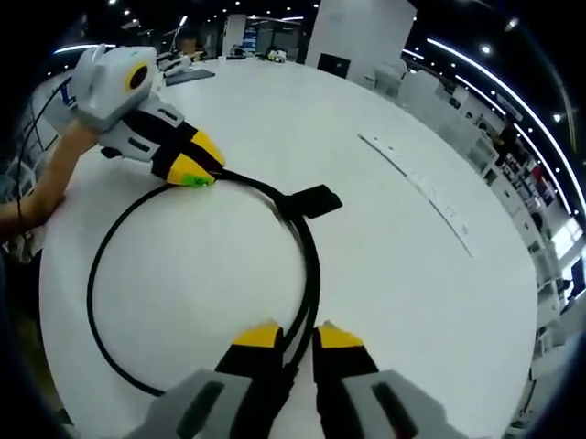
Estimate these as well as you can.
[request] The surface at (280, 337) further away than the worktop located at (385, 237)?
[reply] no
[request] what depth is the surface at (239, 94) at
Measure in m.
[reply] Close to 0.363 meters.
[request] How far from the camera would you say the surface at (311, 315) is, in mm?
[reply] Somewhere near 127 millimeters.
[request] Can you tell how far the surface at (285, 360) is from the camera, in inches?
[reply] Approximately 4.1 inches.
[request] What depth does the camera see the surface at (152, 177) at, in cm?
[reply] Approximately 17.6 centimeters.
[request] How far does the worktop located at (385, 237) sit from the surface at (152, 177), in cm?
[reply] I get 27.2 centimeters.
